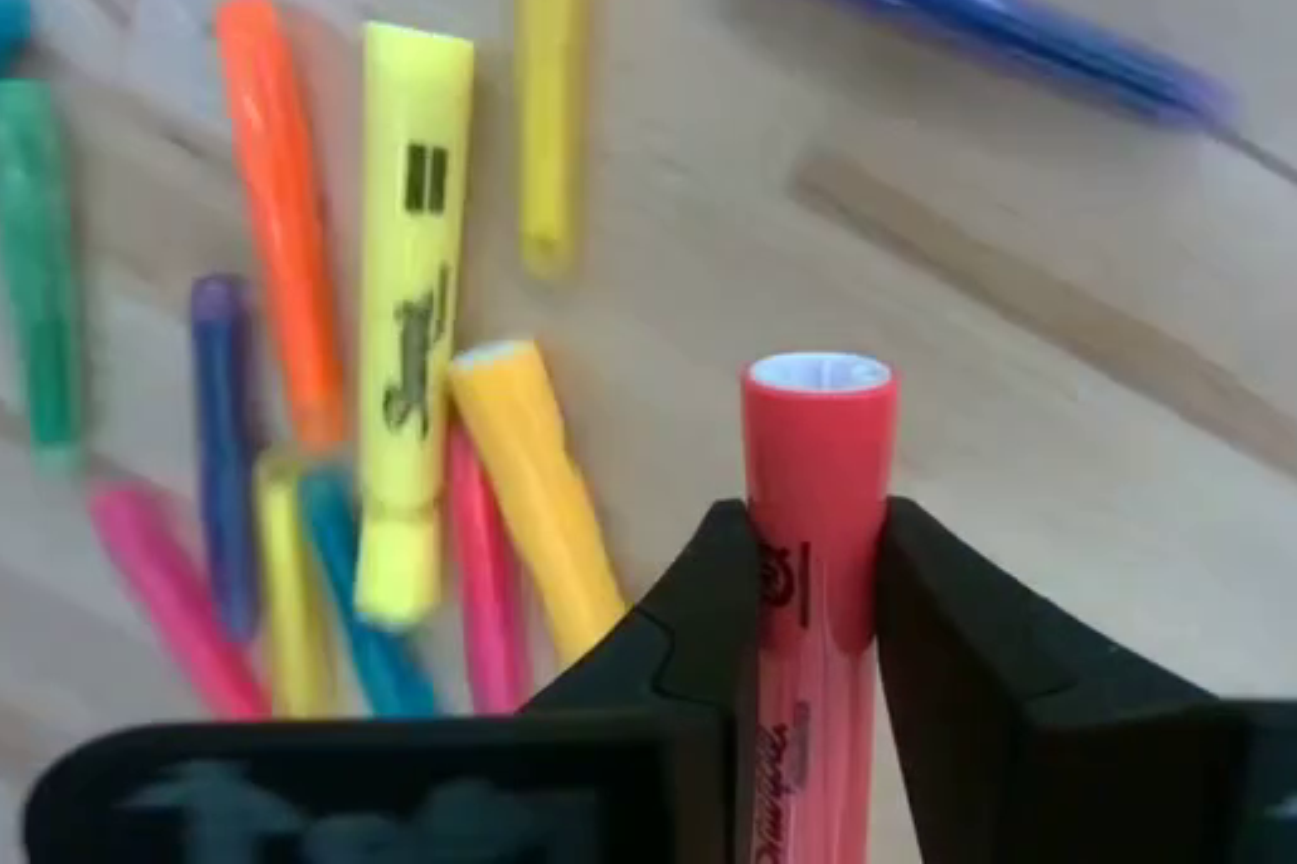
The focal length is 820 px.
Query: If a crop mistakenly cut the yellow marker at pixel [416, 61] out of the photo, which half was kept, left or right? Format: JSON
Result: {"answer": "right"}
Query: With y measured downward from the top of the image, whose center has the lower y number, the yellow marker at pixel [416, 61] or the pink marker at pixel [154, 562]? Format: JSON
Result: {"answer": "the yellow marker"}
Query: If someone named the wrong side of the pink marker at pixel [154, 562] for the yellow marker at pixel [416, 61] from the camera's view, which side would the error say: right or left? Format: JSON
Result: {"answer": "left"}
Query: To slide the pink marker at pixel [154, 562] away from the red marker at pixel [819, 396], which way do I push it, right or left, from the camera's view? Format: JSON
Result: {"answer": "left"}
